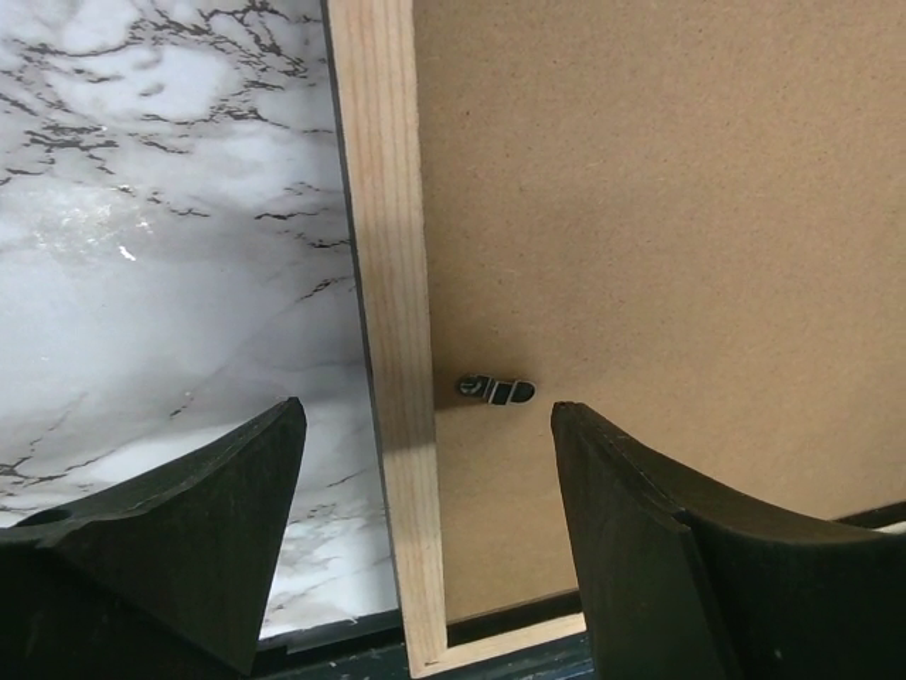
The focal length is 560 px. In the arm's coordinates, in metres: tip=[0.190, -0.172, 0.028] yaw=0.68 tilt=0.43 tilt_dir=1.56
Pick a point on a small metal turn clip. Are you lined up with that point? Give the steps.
Small metal turn clip: at (501, 393)
Where the gripper would land: (433, 416)
Error right in the image ≈ 0.021 m
Error up in the image ≈ 0.000 m
Image right, in the arm's axes = (cos(yaw), sin(yaw)) = (cos(0.68), sin(0.68)) = (0.778, 0.629)
Image up, in the arm's axes = (-sin(yaw), cos(yaw)) = (-0.629, 0.778)
Move = error right * image right + error up * image up = 0.021 * (0.778, 0.629) + 0.000 * (-0.629, 0.778) = (0.016, 0.013) m
New position = tip + move = (0.190, -0.172) + (0.016, 0.013) = (0.206, -0.159) m
Length of the move = sqrt(0.016^2 + 0.013^2) = 0.021 m
Lined up (within 0.02 m)? 0.021 >= 0.02, so no
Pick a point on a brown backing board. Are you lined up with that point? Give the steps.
Brown backing board: at (666, 187)
Where the gripper would land: (433, 416)
Error right in the image ≈ 0.065 m
Error up in the image ≈ 0.054 m
Image right, in the arm's axes = (cos(yaw), sin(yaw)) = (cos(0.68), sin(0.68)) = (0.778, 0.629)
Image up, in the arm's axes = (-sin(yaw), cos(yaw)) = (-0.629, 0.778)
Move = error right * image right + error up * image up = 0.065 * (0.778, 0.629) + 0.054 * (-0.629, 0.778) = (0.017, 0.083) m
New position = tip + move = (0.190, -0.172) + (0.017, 0.083) = (0.207, -0.089) m
Length of the move = sqrt(0.017^2 + 0.083^2) = 0.085 m
Lined up (within 0.02 m)? 0.085 >= 0.02, so no
